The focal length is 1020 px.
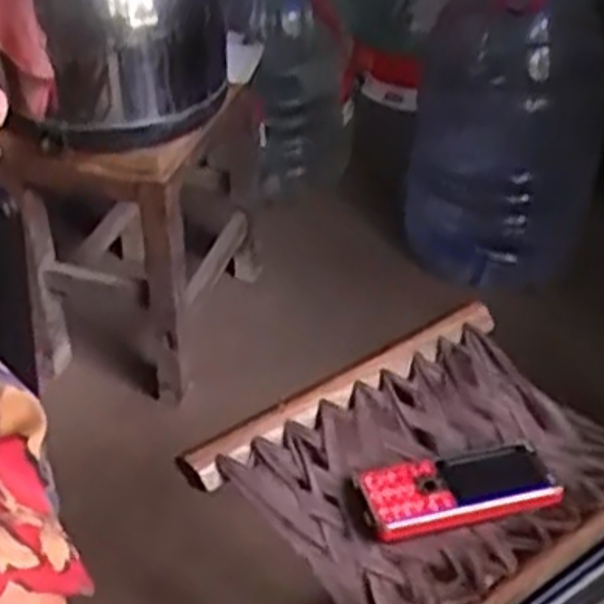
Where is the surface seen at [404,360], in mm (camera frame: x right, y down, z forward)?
(80, 45, 784)

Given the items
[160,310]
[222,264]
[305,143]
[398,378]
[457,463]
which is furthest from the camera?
[305,143]

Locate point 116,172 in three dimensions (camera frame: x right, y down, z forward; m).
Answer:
(-0.187, -0.130, 1.042)

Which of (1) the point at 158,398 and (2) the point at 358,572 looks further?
(1) the point at 158,398

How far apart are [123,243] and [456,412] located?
0.79 meters

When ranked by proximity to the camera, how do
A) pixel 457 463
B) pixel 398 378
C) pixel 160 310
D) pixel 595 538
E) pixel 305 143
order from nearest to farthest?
1. pixel 595 538
2. pixel 457 463
3. pixel 398 378
4. pixel 160 310
5. pixel 305 143

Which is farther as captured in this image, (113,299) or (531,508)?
(113,299)

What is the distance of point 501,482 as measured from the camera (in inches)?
25.93

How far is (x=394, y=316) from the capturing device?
57.46 inches

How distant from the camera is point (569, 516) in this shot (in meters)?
0.64

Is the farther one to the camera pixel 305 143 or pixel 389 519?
pixel 305 143

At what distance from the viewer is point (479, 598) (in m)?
0.58

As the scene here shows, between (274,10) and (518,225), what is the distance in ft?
1.43

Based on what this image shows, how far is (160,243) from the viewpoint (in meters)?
1.06

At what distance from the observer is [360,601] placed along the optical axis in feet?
1.99

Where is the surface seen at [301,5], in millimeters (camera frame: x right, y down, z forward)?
(-1, -401, 1392)

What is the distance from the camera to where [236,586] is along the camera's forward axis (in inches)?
36.33

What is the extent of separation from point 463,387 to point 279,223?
0.79 metres

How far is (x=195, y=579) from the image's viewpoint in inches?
37.65

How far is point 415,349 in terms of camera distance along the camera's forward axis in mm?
787

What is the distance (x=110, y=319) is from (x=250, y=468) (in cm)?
57.0

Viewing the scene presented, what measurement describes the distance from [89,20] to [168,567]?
520 mm

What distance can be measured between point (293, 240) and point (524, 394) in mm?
765
